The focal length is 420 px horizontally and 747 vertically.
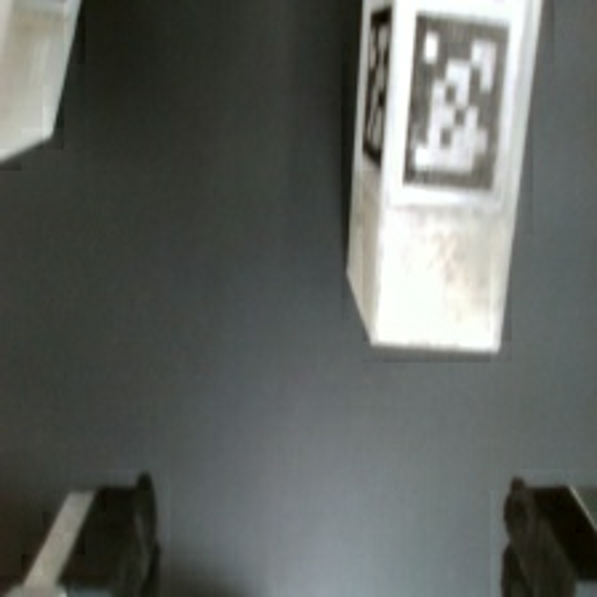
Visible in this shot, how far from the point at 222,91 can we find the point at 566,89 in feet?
0.320

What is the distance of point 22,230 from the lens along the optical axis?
115mm

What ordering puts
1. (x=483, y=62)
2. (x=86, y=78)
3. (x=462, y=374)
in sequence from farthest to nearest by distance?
(x=462, y=374) → (x=86, y=78) → (x=483, y=62)

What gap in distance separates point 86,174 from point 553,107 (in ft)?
0.429

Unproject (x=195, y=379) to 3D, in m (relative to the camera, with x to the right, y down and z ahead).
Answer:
(-0.032, 0.015, 0.127)

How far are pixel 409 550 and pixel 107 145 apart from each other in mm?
118

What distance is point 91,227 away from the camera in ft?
0.381

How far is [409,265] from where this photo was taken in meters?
0.093

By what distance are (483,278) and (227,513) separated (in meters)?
0.087

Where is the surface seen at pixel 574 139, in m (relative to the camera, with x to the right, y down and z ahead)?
(0.080, -0.025, 0.124)

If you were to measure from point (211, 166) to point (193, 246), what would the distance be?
0.014m

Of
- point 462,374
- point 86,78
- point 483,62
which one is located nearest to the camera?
point 483,62

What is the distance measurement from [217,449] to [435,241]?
7.6 cm

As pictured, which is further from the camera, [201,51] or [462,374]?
[462,374]

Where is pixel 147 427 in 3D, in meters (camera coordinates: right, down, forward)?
(-0.047, 0.023, 0.128)

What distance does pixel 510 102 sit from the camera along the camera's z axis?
3.46 inches

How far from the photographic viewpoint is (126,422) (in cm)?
12.7

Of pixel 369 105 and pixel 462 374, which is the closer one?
pixel 369 105

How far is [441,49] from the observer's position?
0.281 ft

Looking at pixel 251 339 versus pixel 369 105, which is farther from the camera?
pixel 251 339

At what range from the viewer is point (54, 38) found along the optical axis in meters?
0.098

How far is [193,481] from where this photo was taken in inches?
5.22

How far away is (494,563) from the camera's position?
0.148 m
